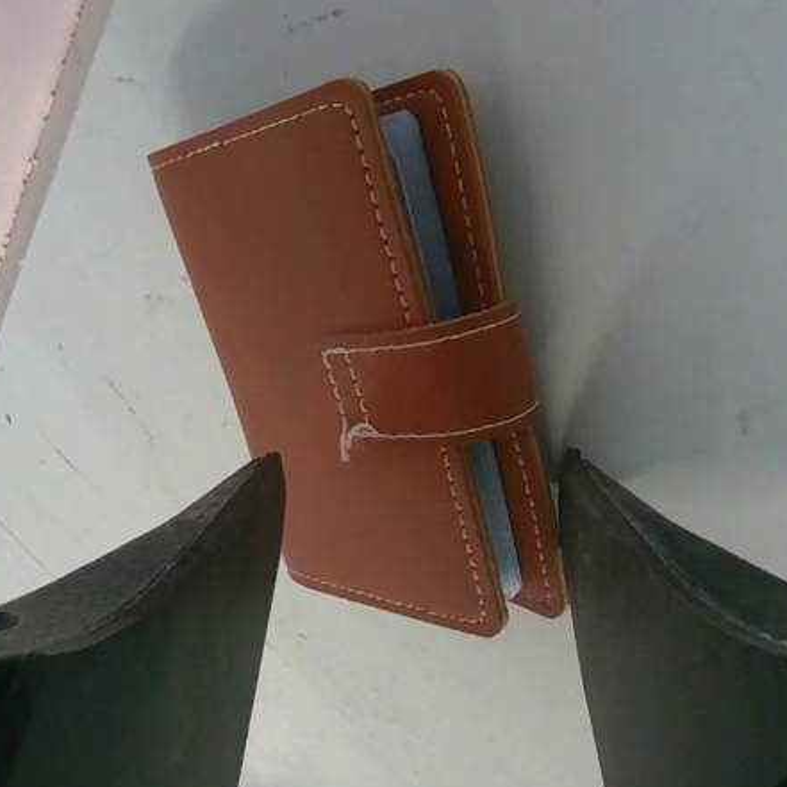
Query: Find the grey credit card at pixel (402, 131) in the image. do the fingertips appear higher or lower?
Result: Lower
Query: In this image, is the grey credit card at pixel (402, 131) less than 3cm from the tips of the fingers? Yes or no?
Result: No
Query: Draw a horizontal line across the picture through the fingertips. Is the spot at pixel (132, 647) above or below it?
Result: Below
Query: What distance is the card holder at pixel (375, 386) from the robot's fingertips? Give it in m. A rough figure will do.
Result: 0.02m
